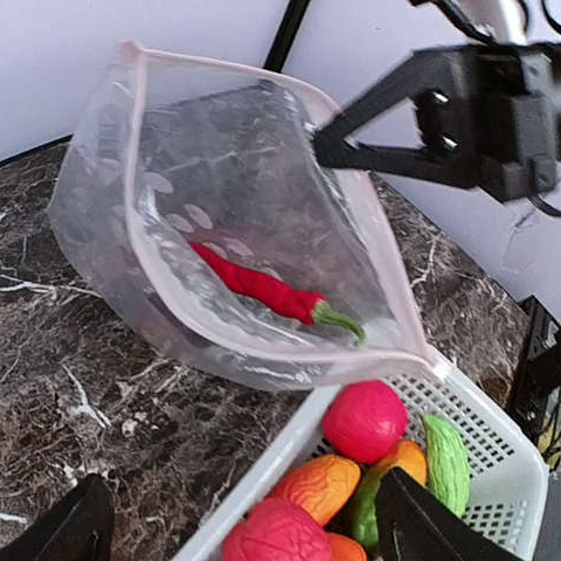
the basket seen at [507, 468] side-to-side offset from the jaws: Right by 26.9 cm.
L/R of the green bumpy gourd seen at [448, 464] w.r.t. gripper: Right.
the green bumpy gourd seen at [448, 464] offset from fingertips along pointing direction: 15.1 cm.
Camera frame vertical offset sign from the gripper's centerline for the basket: Down.
Euclidean distance to the red chili pepper from fingertips: 22.2 cm.
